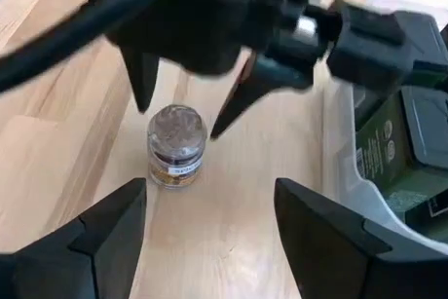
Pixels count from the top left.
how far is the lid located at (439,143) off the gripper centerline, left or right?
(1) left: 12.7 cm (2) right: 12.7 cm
(2)
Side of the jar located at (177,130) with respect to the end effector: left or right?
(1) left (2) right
(1)
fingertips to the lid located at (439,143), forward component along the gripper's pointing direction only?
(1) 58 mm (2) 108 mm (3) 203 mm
(1)
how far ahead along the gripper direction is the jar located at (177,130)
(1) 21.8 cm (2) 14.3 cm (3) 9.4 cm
(3)
